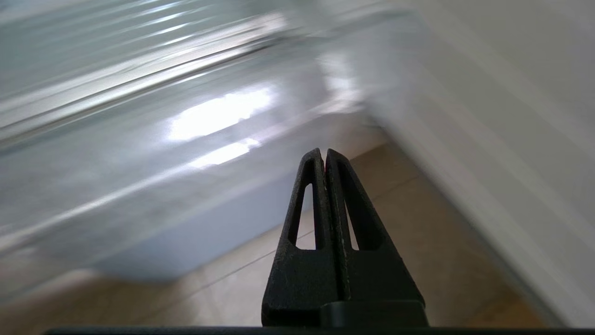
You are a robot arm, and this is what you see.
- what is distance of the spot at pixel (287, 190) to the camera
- Approx. 94.8 centimeters.
